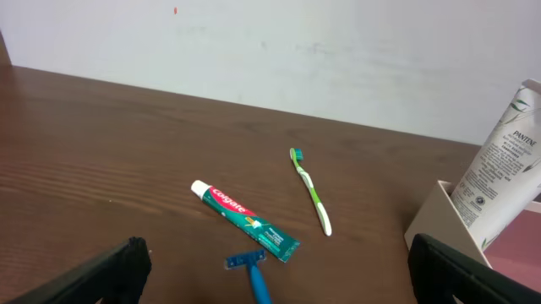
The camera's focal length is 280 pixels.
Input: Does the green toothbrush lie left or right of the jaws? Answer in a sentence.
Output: Measured against the claw, the green toothbrush lies right.
